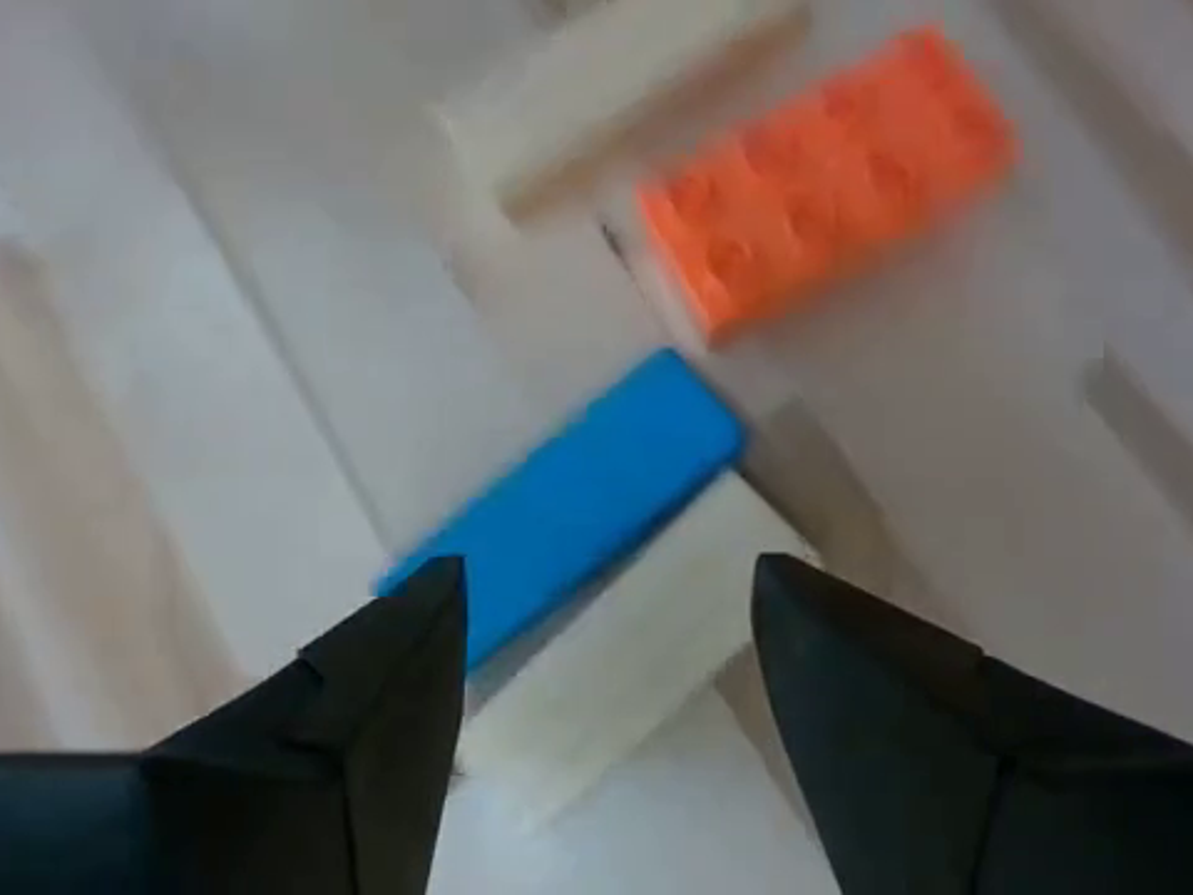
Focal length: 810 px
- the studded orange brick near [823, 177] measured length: 6.8 cm
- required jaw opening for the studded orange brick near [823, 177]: 3.5 cm
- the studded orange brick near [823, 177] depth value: 14.9 cm
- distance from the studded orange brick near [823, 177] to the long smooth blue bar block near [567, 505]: 7.8 cm
